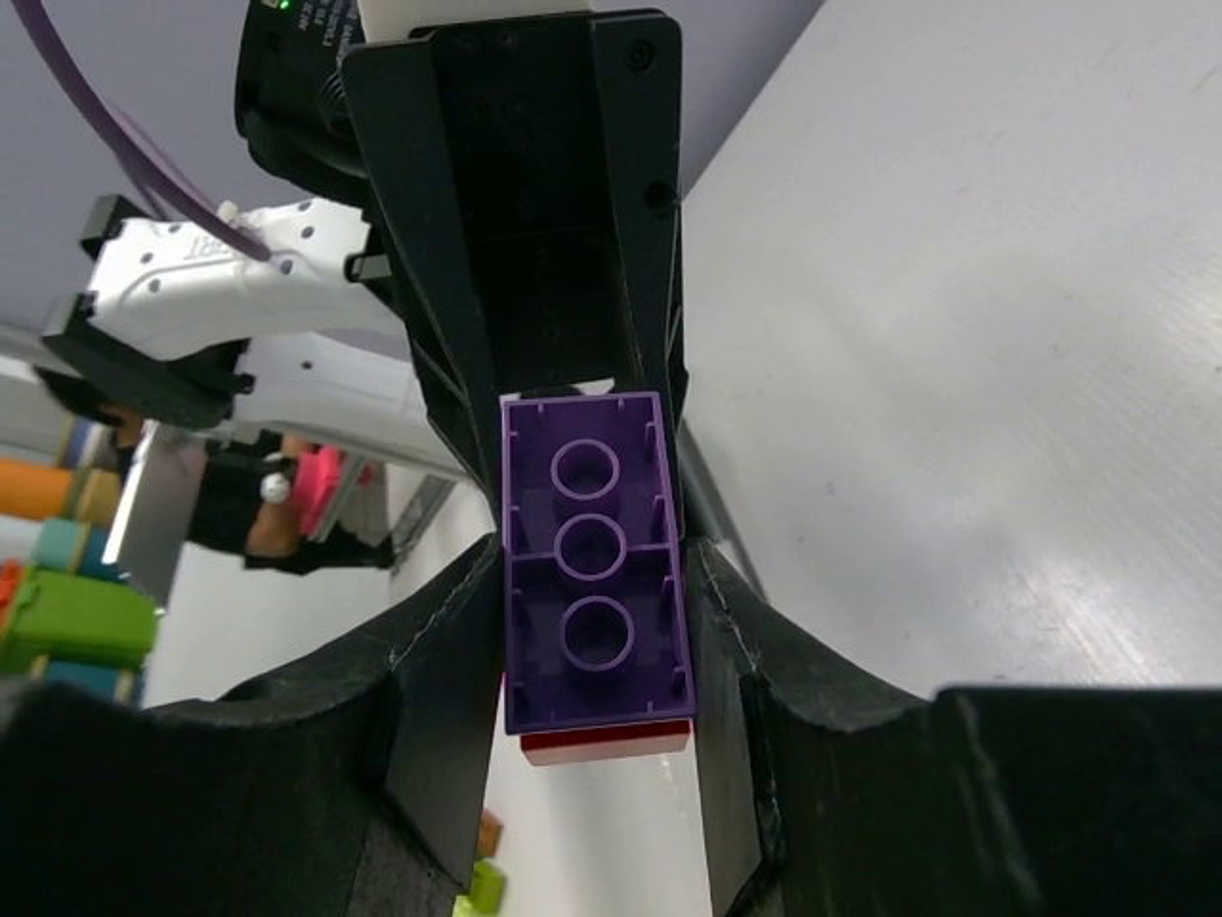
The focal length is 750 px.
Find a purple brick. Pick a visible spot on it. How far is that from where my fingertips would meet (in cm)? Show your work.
Where the fingertips would meet: at (598, 548), depth ≈ 14.9 cm
Purple brick: at (592, 587), depth ≈ 13.3 cm
Ahead = object depth - fingertip depth = 13.3 - 14.9 = -1.6 cm
Right of the fingertips ≈ -0.1 cm
Down from the fingertips ≈ 0.5 cm
Straight-line distance = sqrt(ahead^2 + right^2 + down^2) = sqrt((-1.6)^2 + (-0.1)^2 + 0.5^2) = 1.7 cm
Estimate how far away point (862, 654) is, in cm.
45.4
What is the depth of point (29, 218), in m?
0.657
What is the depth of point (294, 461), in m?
1.506
